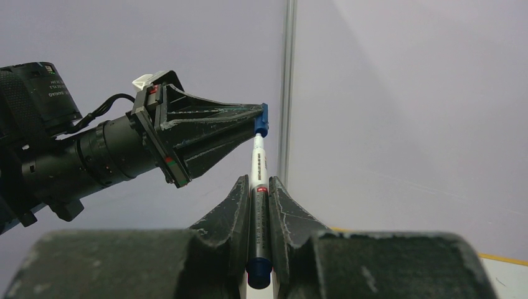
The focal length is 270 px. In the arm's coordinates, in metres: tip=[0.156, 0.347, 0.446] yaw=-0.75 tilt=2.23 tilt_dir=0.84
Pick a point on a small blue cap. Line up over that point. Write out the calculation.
Small blue cap: pixel (261, 121)
Spot straight below the gripper: (259, 183)
Offset right in the picture ~ -0.001 m
Offset up in the picture ~ 0.079 m
Picture right, in the arm's axes = (cos(yaw), sin(yaw)) = (cos(-0.75), sin(-0.75)) = (0.732, -0.682)
Picture up, in the arm's axes = (-sin(yaw), cos(yaw)) = (0.682, 0.732)
Move = offset right * picture right + offset up * picture up = -0.001 * (0.732, -0.682) + 0.079 * (0.682, 0.732) = (0.053, 0.059) m
Target = tip + move = (0.156, 0.347) + (0.053, 0.059) = (0.209, 0.406) m
Length of the move = sqrt(0.053**2 + 0.059**2) = 0.079 m
Lined up before moving (within 0.02 m)? 0.079 >= 0.02, so no
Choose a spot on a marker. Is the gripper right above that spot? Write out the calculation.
Marker: pixel (259, 267)
Spot straight below the gripper: (259, 183)
Offset right in the picture ~ 0.001 m
Offset up in the picture ~ -0.057 m
Picture right, in the arm's axes = (cos(yaw), sin(yaw)) = (cos(-0.75), sin(-0.75)) = (0.732, -0.682)
Picture up, in the arm's axes = (-sin(yaw), cos(yaw)) = (0.682, 0.732)
Move = offset right * picture right + offset up * picture up = 0.001 * (0.732, -0.682) + (-0.057) * (0.682, 0.732) = (-0.038, -0.042) m
Target = tip + move = (0.156, 0.347) + (-0.038, -0.042) = (0.118, 0.305) m
Length of the move = sqrt((-0.038)**2 + (-0.042)**2) = 0.057 m
Lined up (within 0.02 m)? 0.057 >= 0.02, so no
